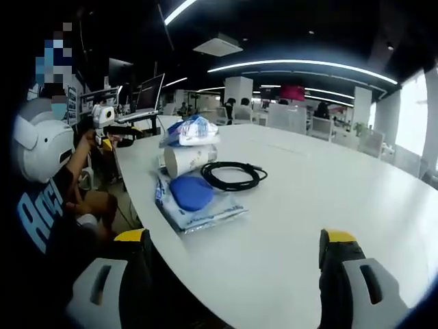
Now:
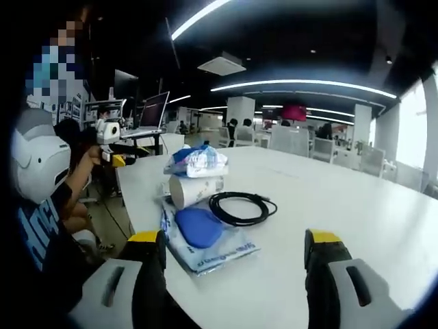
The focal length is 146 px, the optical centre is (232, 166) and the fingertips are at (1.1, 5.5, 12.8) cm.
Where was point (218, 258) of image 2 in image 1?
[207, 217]
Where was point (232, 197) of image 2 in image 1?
[224, 166]
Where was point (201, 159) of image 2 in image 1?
[192, 128]
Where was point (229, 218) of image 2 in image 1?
[220, 184]
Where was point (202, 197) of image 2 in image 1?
[195, 166]
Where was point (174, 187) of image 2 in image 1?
[168, 158]
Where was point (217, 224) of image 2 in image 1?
[208, 189]
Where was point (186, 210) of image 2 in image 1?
[180, 178]
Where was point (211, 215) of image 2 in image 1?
[204, 182]
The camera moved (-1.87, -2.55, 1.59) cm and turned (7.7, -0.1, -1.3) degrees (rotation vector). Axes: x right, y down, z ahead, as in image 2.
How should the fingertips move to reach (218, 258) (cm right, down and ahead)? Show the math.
In image 1: (207, 217)
Lens distortion: too large to triangulate
Depth by eye ~ 16.4 cm
Right of the camera ~ -1.9 cm
Down from the camera ~ 12.0 cm
From the fingertips = (right, down, depth) - fingertips = (-1.9, 12.0, 16.4) - (1.1, 5.5, 12.8) = (-3.0, 6.5, 3.6) cm
Between the fingers? no
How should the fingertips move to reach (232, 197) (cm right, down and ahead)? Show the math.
In image 1: (224, 166)
Lens distortion: small
Corrected for the turn = (224, 166) rotated by (-7.7, 0.1, 1.3) degrees = (224, 186)
Disparity in y = 186 - 197 = -11 px
Pixels from centre = 186 - 166 = 20 px
Depth = (focal length * move down - pixels from centre * move ahead) / disparity = (146 * (-2.55) - 20 * 1.59) / (-11) = (-372.3 - 31.8) / (-11) = -404.1 / (-11) = 36.7 cm
Right of the camera = (x - centre x) * depth / focal length = (232 - 232) * 36.7 / 146 = 0.0 cm
Down from the camera = (y - centre y) * depth / focal length = (197 - 166) * 36.7 / 146 = 7.8 cm
From the fingertips = (right, down, depth) - fingertips = (0.0, 7.8, 36.7) - (1.1, 5.5, 12.8) = (-1.1, 2.3, 23.9) cm
Between the fingers? no
